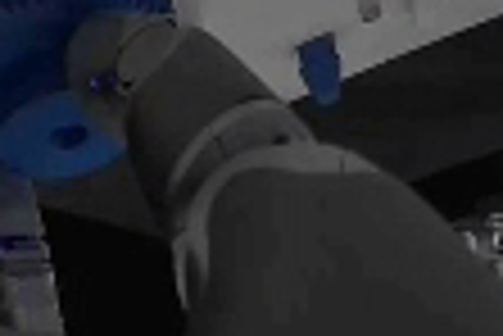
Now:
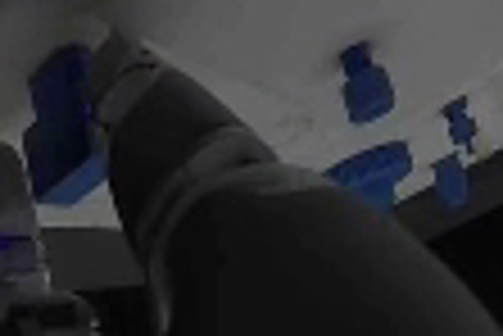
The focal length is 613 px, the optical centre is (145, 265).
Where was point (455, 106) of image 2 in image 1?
out of view
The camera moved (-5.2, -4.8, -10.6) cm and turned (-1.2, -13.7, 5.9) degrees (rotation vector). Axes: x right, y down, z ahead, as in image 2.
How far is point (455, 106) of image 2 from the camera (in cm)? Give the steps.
Same point in image 1: out of view, so can't triangulate
Depth by eye ≈ 26.2 cm
